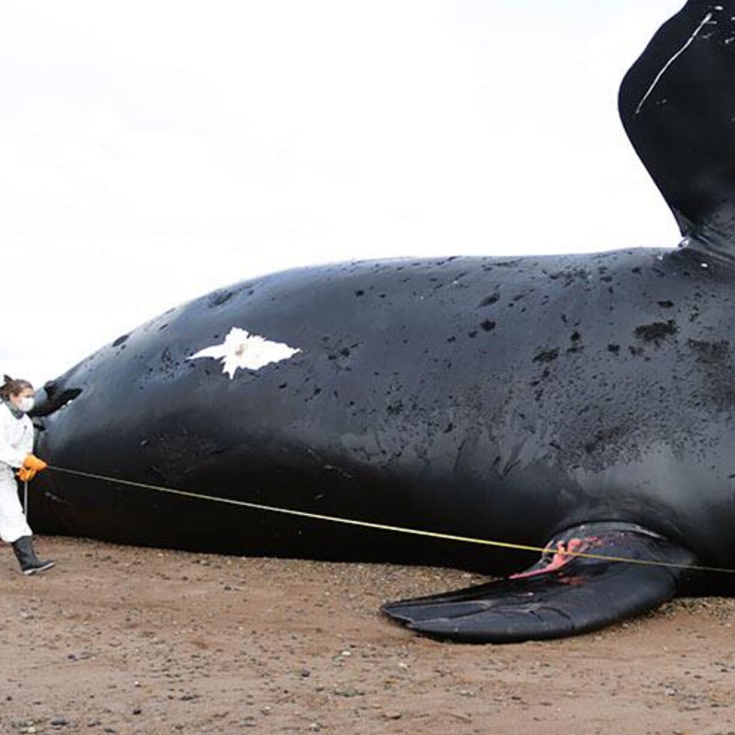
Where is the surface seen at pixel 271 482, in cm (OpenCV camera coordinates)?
(-64, 77, 883)

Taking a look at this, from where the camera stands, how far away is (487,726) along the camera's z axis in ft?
15.6

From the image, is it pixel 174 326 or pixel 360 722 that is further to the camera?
pixel 174 326

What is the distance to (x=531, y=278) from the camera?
8.93 m

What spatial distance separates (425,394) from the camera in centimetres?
849

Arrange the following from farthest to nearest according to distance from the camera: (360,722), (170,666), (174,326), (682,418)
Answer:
1. (174,326)
2. (682,418)
3. (170,666)
4. (360,722)

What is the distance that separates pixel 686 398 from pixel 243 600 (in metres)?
2.84

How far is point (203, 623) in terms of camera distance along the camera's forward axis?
6723mm

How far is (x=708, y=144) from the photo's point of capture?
8.35 m

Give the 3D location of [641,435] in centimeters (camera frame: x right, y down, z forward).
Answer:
(160, 40, 786)

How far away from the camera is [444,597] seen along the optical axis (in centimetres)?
699

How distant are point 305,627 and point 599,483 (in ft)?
7.05

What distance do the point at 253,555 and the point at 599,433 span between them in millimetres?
2638

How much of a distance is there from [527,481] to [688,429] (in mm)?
982

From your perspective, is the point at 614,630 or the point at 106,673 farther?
the point at 614,630

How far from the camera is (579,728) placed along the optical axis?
4.71 meters

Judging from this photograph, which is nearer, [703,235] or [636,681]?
[636,681]

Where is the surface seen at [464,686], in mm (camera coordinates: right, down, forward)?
(389, 1282, 5364)

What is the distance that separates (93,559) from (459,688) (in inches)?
176

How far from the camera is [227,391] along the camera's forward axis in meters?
9.08

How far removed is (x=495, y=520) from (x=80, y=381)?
364 centimetres

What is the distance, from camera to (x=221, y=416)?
904 centimetres

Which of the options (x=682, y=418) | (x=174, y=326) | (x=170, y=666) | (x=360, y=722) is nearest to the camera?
(x=360, y=722)
